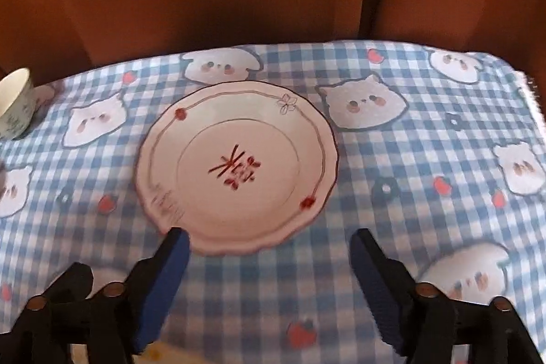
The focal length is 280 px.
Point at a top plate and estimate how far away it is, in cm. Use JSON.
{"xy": [238, 163], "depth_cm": 26.0}
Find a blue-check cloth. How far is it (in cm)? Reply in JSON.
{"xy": [282, 315], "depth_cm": 19.3}
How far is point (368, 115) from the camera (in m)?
0.29
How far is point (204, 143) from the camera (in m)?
0.27
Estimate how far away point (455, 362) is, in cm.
15.3
